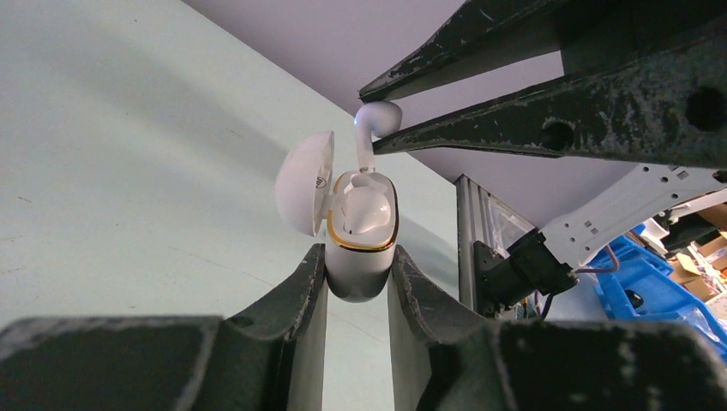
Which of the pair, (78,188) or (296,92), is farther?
(296,92)

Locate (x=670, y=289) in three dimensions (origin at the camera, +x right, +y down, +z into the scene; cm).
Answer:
(66.0, 18.2, 79.2)

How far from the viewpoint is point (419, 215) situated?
0.619m

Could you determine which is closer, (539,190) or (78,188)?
(78,188)

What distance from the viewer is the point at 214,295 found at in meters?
0.337

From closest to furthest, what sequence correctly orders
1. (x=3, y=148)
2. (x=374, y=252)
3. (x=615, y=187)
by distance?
(x=374, y=252)
(x=3, y=148)
(x=615, y=187)

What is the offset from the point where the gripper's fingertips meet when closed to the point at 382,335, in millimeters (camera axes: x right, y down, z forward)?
(20, 127, 266)

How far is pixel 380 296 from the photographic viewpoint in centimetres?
45.1

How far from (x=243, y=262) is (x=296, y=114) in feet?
1.022

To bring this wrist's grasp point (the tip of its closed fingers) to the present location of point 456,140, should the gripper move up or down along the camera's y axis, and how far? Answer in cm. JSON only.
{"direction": "up", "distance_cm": 4.0}

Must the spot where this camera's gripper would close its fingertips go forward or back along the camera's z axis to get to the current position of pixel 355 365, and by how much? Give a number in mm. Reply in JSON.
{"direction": "forward", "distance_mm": 222}

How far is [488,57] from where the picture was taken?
0.381 ft

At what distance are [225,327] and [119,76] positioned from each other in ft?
1.722

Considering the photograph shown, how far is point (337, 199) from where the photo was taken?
0.377 feet

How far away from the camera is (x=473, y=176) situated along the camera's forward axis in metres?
0.822

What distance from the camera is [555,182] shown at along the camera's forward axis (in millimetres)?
795

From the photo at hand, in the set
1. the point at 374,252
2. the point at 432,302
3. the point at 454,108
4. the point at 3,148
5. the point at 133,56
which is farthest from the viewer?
the point at 454,108

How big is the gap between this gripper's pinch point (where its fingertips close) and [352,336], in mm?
272

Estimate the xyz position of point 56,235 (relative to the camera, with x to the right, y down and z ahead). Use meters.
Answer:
(-0.252, 0.024, 0.297)

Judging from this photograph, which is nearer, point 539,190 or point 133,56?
point 133,56

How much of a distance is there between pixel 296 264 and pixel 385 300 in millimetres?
120

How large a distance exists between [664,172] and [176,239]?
1.579 ft

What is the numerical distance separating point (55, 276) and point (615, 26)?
0.369m

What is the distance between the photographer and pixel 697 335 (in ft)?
0.110

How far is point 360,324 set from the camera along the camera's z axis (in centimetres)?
40.7

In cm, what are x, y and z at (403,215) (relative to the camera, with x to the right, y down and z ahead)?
(5.9, 1.5, 59.3)

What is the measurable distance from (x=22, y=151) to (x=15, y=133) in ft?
0.077
